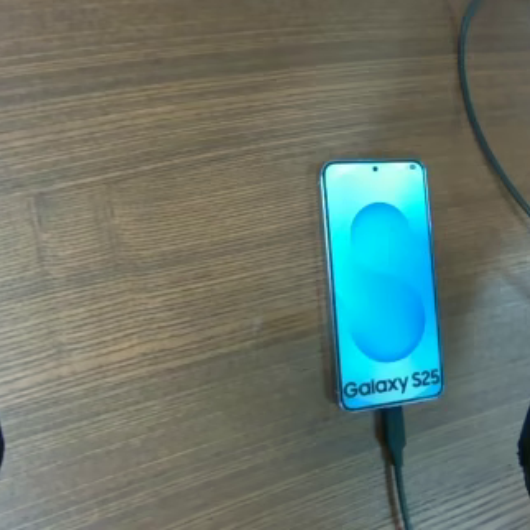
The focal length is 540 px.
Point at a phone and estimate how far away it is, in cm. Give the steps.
Pixel: (374, 191)
Edge pixels: (372, 161), (392, 406)
Size in the image = √((392 − 372)² + (406 − 161)²) = 246 px
Actual size ≈ 14.6 cm
Depth = focal length × actual size / size in the image = 540 × 14.6 / 246 = 32.0 cm
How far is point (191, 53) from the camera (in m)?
0.30
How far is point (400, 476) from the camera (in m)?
0.32
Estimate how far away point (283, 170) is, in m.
0.32
